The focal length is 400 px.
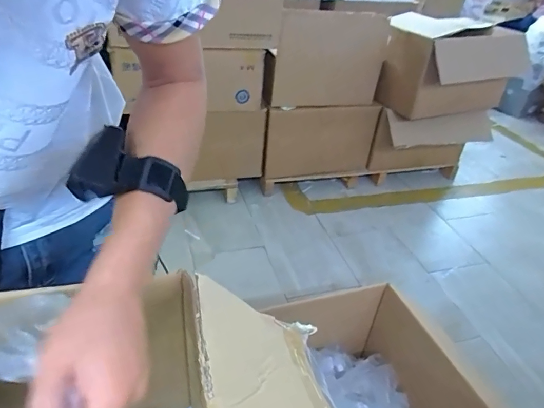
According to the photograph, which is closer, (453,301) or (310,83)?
(453,301)

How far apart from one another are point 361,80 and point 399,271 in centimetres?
91.5

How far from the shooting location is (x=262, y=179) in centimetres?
194.9

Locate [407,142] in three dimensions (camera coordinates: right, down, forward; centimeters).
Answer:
(61.9, -27.8, 184.8)

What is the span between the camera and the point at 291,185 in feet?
6.642

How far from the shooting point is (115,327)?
0.282 metres

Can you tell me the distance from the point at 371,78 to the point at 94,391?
187.7 centimetres

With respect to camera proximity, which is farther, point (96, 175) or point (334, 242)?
point (334, 242)

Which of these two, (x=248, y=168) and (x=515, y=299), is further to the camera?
(x=248, y=168)

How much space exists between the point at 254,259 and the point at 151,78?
4.157 feet

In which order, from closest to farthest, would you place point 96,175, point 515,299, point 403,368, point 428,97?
point 96,175 < point 403,368 < point 515,299 < point 428,97

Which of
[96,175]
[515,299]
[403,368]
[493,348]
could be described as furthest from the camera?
[515,299]

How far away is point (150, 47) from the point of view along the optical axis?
37.0cm

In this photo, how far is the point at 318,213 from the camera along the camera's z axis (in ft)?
6.244

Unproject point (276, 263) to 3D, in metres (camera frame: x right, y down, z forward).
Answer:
(0.019, 0.234, 1.593)

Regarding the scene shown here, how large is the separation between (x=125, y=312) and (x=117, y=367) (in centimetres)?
3.7

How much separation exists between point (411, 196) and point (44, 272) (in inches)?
79.08

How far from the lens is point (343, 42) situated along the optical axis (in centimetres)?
190.1

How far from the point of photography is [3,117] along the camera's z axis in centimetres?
28.8

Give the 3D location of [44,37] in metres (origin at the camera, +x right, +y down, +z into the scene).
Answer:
(-0.145, -0.107, 0.254)

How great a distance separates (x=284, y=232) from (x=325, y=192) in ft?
1.297

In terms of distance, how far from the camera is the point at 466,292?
152.5 cm

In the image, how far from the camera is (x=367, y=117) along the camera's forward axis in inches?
76.46
